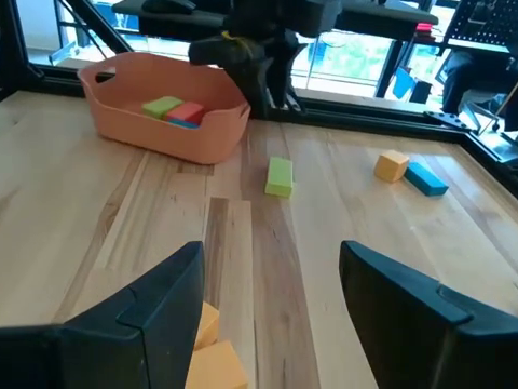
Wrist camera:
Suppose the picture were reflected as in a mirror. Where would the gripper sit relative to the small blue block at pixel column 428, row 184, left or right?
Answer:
right
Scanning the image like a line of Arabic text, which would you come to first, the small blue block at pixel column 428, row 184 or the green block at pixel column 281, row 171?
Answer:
the small blue block
